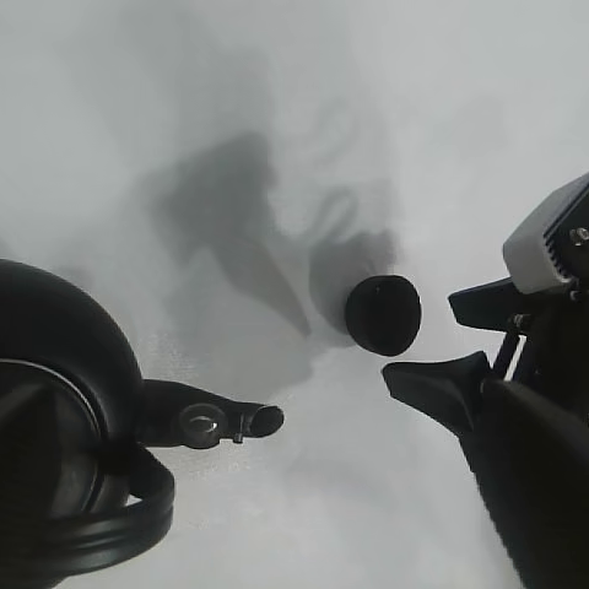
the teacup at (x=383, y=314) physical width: 4.9 centimetres
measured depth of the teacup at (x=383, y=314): 37.8 centimetres
